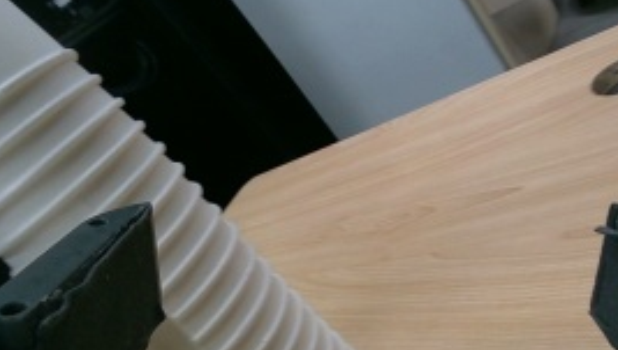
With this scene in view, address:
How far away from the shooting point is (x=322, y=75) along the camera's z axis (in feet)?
6.344

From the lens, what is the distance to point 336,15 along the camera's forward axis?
1738 millimetres

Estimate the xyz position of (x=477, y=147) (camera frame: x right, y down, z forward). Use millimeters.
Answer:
(141, -23, 414)

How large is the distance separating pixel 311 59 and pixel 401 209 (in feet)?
5.125

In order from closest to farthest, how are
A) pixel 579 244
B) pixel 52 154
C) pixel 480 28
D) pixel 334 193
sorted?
pixel 52 154
pixel 579 244
pixel 334 193
pixel 480 28

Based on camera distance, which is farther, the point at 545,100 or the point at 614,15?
the point at 614,15

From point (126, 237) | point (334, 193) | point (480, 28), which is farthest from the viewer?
point (480, 28)

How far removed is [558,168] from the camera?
325mm

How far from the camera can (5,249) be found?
0.205 meters

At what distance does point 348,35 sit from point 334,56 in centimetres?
11.0

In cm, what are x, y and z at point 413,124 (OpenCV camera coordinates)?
(11.3, -5.5, 54.1)

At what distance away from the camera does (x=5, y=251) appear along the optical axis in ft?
0.680

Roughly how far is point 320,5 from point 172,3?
0.493 meters

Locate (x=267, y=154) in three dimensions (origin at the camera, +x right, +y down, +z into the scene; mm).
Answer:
(-135, -68, 1675)

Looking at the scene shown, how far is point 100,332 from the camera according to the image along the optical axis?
0.075 metres

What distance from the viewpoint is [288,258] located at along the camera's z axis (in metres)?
0.490

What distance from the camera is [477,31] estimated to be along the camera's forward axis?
1.561 meters

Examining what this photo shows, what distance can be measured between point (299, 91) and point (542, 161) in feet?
4.527

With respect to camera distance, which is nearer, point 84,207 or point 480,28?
point 84,207

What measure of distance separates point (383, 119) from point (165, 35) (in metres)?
0.845

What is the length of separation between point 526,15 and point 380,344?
172.9 centimetres

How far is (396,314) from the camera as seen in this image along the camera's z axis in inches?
12.61

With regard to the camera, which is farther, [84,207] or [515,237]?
[515,237]
